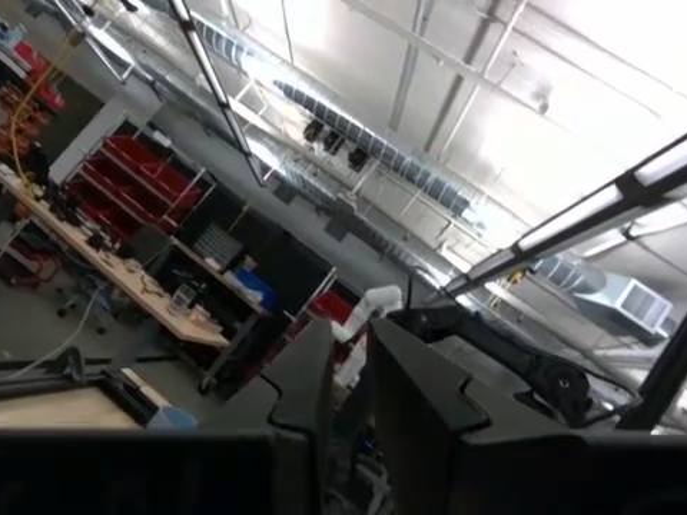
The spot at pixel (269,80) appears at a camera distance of 4.02 meters.
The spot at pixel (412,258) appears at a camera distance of 4.91 meters.
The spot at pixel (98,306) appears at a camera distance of 3.63 meters.
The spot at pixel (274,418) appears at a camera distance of 0.06 meters.
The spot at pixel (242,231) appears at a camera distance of 4.88 meters.
